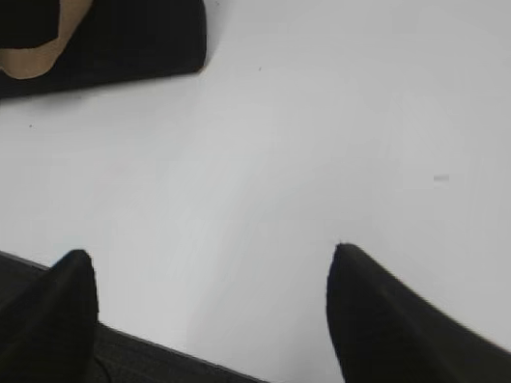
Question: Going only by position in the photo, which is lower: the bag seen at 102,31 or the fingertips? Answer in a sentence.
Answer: The fingertips are lower in the photo.

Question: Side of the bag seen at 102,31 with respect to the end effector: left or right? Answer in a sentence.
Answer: It's left for the bag seen at 102,31.

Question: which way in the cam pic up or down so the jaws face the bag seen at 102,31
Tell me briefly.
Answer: Needs to go up.

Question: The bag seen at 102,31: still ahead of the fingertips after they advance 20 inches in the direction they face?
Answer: no

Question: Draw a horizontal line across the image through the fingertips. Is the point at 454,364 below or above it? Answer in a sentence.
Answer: In the image, the point at 454,364 is below the fingertips.

